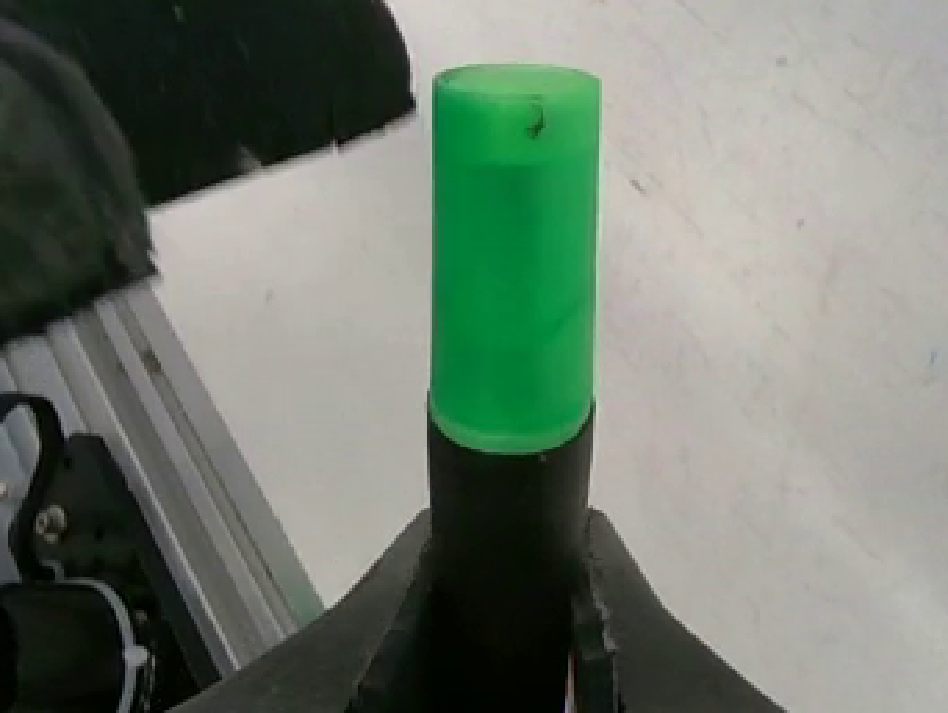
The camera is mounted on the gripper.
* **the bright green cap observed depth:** 10 centimeters.
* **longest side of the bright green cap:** 3 centimeters.
